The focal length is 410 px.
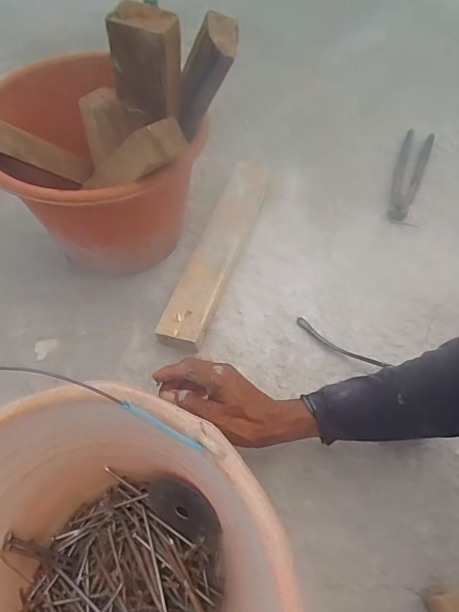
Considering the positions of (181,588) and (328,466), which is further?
(328,466)

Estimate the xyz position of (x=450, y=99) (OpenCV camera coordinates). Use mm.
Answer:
(408, -382, 760)

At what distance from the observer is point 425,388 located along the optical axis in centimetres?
38.0

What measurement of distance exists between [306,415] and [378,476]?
15.8cm

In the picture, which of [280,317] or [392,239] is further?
[392,239]

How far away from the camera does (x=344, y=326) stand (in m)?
0.59

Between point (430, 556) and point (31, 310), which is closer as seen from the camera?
point (430, 556)

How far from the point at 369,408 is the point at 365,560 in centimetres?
18.8

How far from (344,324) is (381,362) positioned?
7.3cm

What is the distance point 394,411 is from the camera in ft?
1.29

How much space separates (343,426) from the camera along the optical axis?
0.41 m

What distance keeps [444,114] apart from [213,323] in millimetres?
600

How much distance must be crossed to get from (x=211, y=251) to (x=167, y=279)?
86mm

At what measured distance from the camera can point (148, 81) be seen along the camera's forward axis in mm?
411

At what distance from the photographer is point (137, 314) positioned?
24.08 inches

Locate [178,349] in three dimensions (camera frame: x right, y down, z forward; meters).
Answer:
(-0.071, 0.061, 0.573)

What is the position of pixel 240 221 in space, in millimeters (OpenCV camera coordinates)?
(18, -138, 673)

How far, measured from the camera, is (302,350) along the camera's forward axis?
573 millimetres

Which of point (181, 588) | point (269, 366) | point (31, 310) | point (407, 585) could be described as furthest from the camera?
point (31, 310)

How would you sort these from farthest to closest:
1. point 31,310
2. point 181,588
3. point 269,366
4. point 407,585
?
point 31,310, point 269,366, point 407,585, point 181,588

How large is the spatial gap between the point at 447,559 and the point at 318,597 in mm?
149

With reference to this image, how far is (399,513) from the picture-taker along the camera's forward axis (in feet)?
1.56

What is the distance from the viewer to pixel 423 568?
1.460 feet
